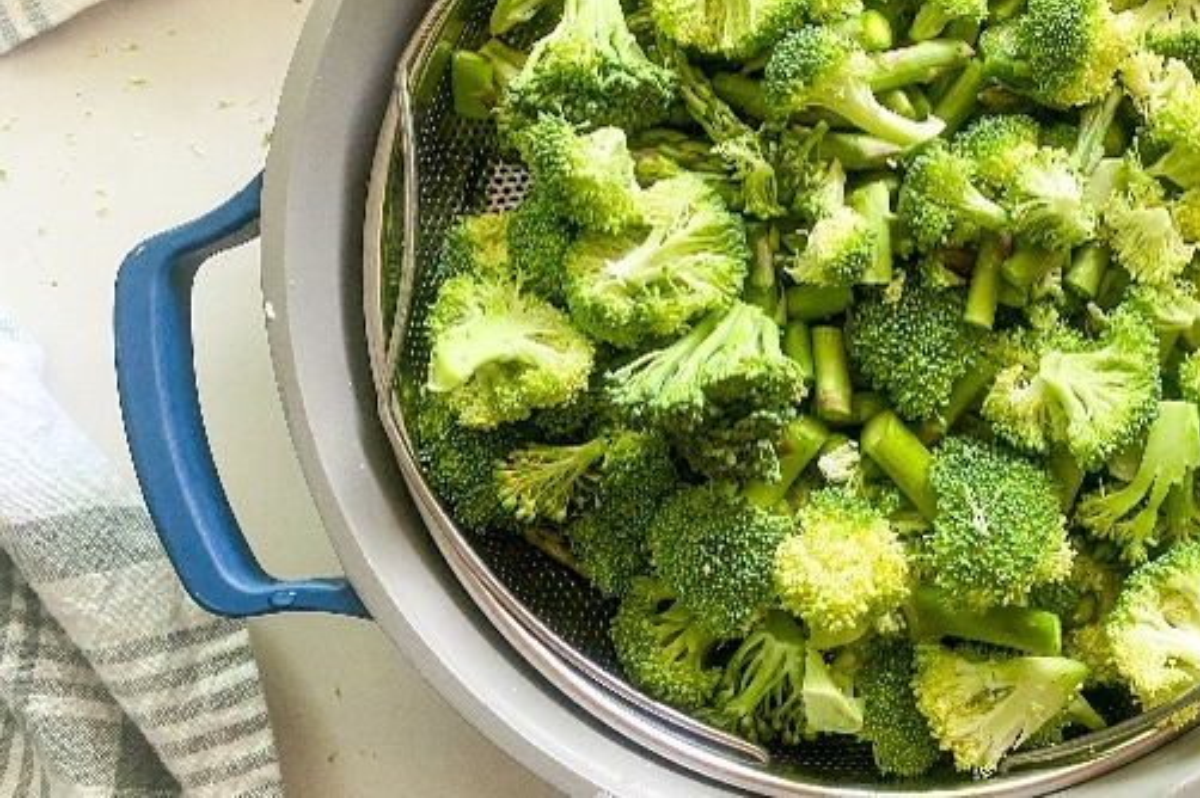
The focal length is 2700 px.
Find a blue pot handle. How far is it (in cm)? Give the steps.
Location: (182, 426)
Endpoints: (154, 240), (235, 612)
Size in the image = √((235 - 154)² + (612 - 240)²) = 381 px
Real size ≈ 8.3 cm
Distance = focal length × real size / size in the image = 2700 × 8.3 / 381 = 58.8 cm
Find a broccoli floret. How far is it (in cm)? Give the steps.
Location: (854, 80)
Endpoints: (766, 75), (962, 63)
Size in the image = √((962 - 766)² + (75 - 63)²) = 196 px
Real size ≈ 4.2 cm
Distance = focal length × real size / size in the image = 2700 × 4.2 / 196 = 57.9 cm
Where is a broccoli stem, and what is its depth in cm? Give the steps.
Location: (983, 624)
Endpoints: (907, 610), (1060, 636)
Size in the image = √((1060 - 907)² + (636 - 610)²) = 155 px
Real size ≈ 3.4 cm
Distance = focal length × real size / size in the image = 2700 × 3.4 / 155 = 59.2 cm
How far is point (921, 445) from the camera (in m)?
0.604
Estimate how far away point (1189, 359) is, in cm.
60.6
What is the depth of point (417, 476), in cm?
59.8
